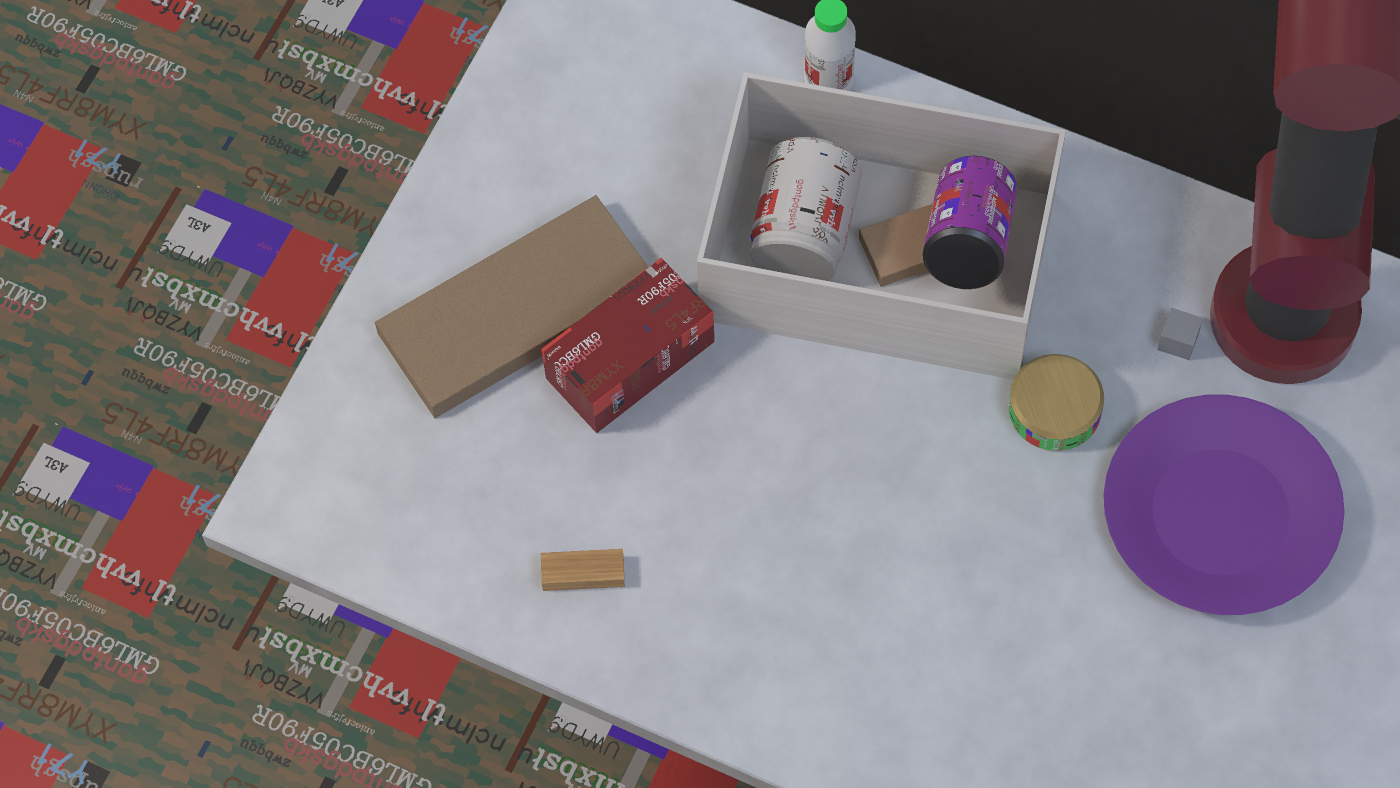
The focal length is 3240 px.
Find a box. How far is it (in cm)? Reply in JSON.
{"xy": [509, 306], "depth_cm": 299.2}
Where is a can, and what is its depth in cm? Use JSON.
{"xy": [970, 222], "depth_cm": 290.6}
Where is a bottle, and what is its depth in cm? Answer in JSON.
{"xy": [830, 47], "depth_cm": 302.4}
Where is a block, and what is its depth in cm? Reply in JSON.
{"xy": [1180, 333], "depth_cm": 296.1}
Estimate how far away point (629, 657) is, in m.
2.87
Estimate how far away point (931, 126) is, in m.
2.99
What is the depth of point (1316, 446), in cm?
291.8
